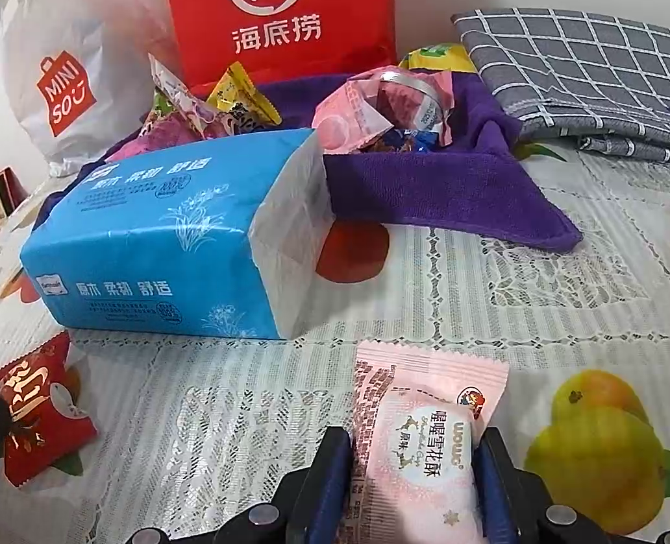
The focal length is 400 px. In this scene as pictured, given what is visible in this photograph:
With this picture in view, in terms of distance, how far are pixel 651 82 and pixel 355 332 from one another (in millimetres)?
424

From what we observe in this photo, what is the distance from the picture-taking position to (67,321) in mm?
192

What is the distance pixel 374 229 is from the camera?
8.30 inches

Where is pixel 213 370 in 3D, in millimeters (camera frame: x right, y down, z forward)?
(-51, 38, 156)

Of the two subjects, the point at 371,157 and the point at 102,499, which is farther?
the point at 371,157

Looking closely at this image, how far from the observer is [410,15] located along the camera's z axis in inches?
16.21

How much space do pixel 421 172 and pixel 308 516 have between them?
16.3 cm

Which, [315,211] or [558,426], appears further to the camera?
[315,211]

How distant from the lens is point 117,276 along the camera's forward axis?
0.159 meters

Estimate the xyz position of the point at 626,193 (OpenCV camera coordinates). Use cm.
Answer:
(19.1, -6.3, 21.6)

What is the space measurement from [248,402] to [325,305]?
0.055 meters

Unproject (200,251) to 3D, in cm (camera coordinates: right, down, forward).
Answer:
(-4.9, -0.9, 13.9)

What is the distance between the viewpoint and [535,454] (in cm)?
10.5

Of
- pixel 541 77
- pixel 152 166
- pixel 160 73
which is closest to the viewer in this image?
pixel 152 166

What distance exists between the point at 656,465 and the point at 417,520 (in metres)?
0.086

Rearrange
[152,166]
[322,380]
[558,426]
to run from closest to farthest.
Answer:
[558,426], [322,380], [152,166]

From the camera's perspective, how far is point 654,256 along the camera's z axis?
16.5 cm

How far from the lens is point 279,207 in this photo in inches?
6.00

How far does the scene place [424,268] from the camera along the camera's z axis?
0.181 m

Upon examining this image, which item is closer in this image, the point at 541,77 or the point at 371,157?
the point at 371,157

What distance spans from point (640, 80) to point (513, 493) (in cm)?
44.5

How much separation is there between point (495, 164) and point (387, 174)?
0.176 feet

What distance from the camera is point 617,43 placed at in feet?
1.041
